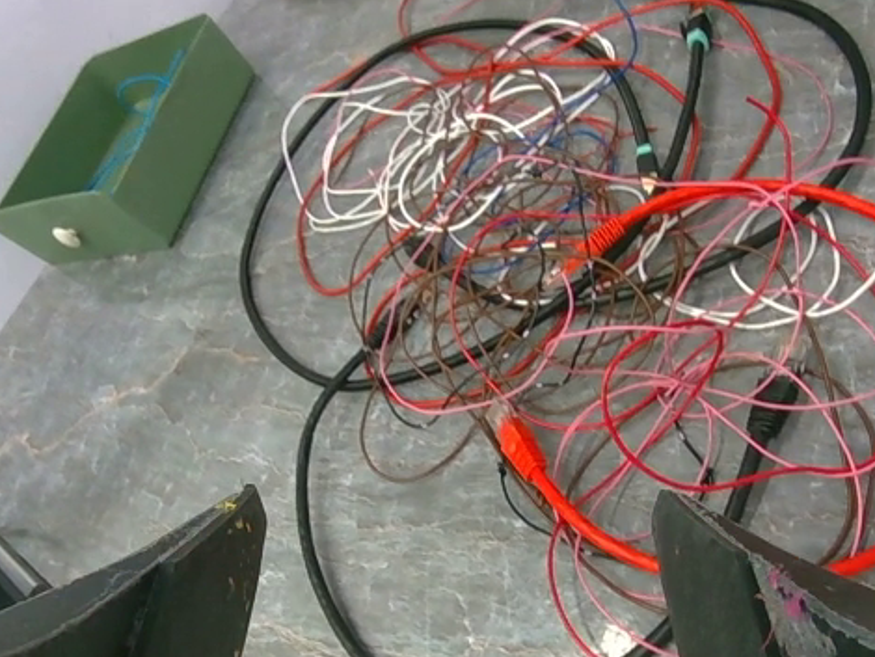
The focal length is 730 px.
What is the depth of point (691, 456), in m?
0.291
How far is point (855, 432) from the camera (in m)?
0.266
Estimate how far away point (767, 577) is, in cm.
9.7
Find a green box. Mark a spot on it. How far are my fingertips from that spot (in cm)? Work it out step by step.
Where the fingertips would meet: pixel (458, 511), depth ≈ 14.9 cm
Green box: pixel (142, 146), depth ≈ 53.8 cm
Forward = object depth − fingertip depth = 53.8 − 14.9 = 38.9 cm
Right of the fingertips ≈ -24.0 cm
Down from the fingertips ≈ -21.7 cm
Total distance = √(forward² + right² + down²) = √(38.9² + (-24.0)² + (-21.7)²) = 50.6 cm
